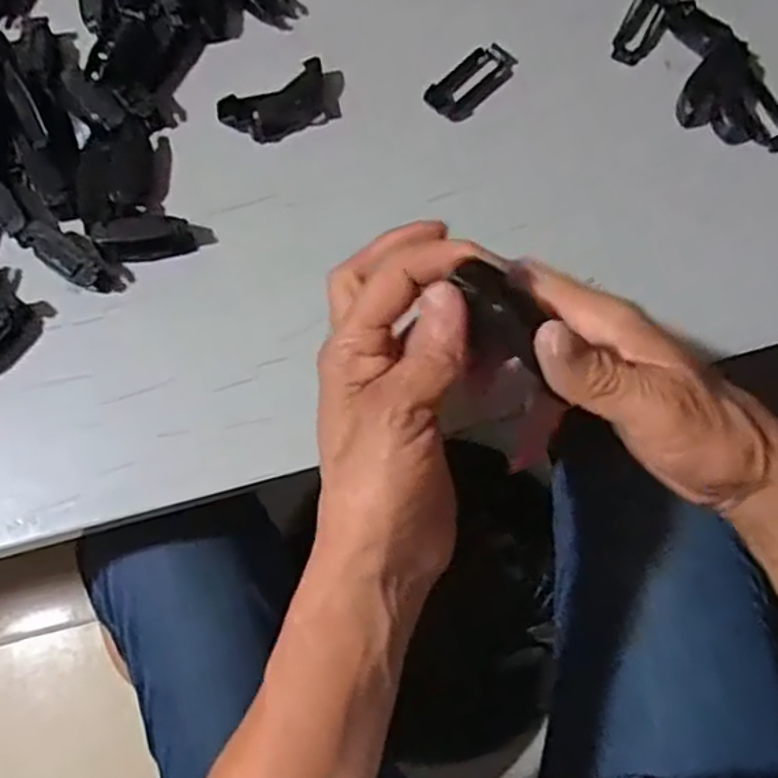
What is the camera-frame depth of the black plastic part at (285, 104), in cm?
43.1
